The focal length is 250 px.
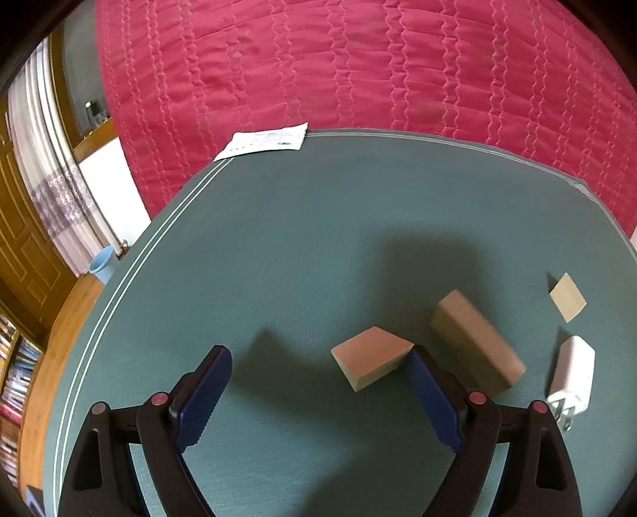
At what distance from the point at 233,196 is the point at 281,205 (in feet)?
0.22

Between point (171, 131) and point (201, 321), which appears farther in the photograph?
point (171, 131)

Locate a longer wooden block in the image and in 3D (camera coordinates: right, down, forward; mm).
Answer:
(475, 342), at (74, 30, 98)

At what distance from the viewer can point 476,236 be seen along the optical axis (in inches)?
7.09

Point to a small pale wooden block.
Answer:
[568, 297]

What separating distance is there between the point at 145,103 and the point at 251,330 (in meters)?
0.64

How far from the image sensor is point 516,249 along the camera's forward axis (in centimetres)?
16.6

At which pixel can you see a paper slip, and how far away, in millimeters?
(264, 141), 351 millimeters

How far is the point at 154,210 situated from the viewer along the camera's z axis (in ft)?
2.02

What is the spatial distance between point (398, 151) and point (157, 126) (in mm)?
561

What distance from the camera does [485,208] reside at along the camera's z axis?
205 mm

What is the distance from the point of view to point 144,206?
24.13 inches

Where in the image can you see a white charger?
(573, 372)

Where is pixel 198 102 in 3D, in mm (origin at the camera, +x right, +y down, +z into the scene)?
(-260, -378, 375)

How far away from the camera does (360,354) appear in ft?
0.36

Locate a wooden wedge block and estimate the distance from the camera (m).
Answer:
[372,357], 0.108 m

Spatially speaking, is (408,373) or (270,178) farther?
(270,178)

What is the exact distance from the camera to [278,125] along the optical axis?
407mm

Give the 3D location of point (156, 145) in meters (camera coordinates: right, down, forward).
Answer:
(-0.424, -0.346, 0.458)

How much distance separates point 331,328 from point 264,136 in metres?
0.37

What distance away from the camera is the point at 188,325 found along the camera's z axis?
153 mm

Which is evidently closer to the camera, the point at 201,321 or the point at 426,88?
the point at 201,321
